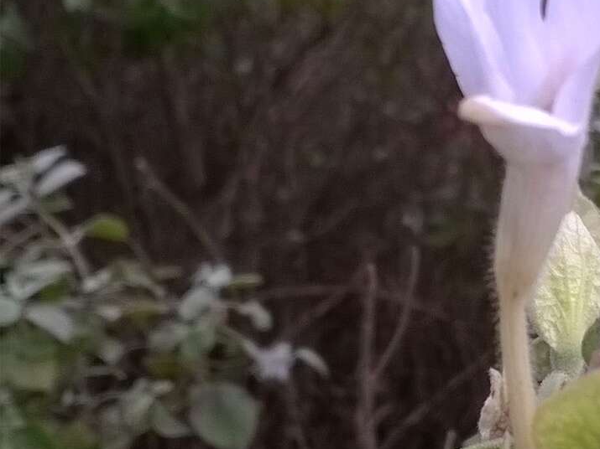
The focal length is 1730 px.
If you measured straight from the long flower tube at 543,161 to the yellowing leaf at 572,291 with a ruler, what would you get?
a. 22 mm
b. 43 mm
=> b
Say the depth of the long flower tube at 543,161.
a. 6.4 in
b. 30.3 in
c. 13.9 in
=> a
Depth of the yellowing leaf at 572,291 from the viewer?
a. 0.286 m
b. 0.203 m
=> b
